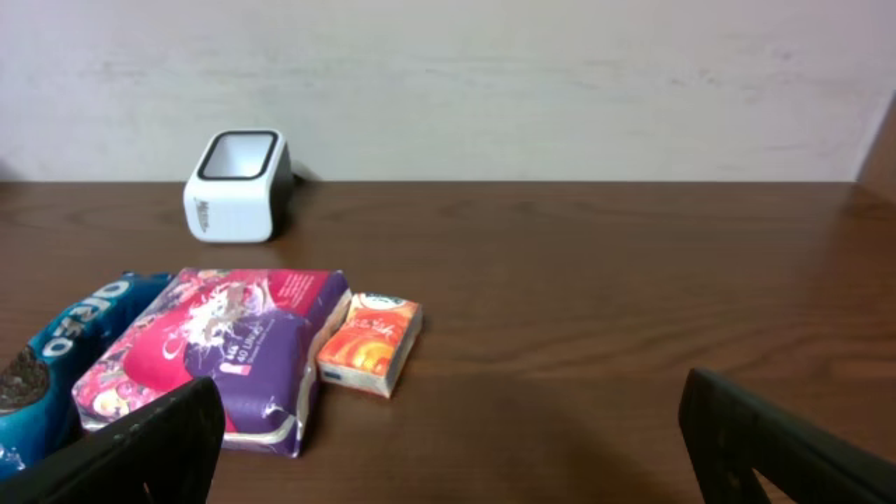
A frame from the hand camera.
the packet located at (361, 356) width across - 48 mm
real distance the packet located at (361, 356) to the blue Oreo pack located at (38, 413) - 179 mm
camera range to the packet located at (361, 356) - 289 mm
